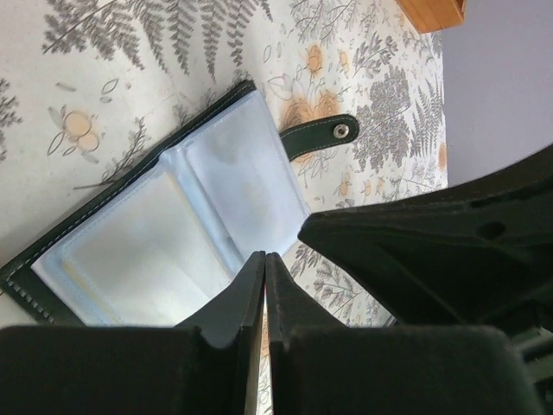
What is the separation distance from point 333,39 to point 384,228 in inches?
7.71

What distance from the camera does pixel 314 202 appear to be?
282mm

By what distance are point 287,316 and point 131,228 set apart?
10.6 centimetres

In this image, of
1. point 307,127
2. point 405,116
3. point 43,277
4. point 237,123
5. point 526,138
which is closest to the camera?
point 43,277

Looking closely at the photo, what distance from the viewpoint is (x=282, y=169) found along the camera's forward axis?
9.23 inches

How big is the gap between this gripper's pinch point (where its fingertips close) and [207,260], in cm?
5.9

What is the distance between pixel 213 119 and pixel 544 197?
144 mm

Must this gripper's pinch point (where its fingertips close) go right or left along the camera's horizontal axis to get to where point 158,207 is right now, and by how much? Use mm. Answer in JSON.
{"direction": "left", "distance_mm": 48}

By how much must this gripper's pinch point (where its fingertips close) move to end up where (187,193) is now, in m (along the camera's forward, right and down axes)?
(0.029, -0.038, -0.027)

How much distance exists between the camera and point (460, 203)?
0.482 feet

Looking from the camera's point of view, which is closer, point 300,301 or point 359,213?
point 300,301

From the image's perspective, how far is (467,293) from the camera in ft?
0.51

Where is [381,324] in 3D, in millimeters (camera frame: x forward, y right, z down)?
(404, 114, 128)

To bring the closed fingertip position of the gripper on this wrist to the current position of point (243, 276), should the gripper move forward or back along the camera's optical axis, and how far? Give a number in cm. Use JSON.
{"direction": "back", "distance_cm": 3.6}

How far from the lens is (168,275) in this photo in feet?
0.59

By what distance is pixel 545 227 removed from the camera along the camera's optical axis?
0.12 metres

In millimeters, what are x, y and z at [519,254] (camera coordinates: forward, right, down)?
(133, 87, 17)

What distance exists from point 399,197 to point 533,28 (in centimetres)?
32.3

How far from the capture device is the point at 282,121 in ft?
0.80

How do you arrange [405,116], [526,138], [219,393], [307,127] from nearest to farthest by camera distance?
[219,393], [307,127], [405,116], [526,138]

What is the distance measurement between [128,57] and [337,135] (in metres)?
0.14

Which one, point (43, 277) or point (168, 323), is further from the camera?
point (168, 323)

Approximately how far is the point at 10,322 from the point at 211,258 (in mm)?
92

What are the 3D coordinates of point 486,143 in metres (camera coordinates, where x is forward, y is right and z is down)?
(0.595, 0.336, -0.103)

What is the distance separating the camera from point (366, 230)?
16.0 centimetres

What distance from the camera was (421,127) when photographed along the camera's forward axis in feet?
1.54

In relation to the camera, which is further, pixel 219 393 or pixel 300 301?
pixel 300 301
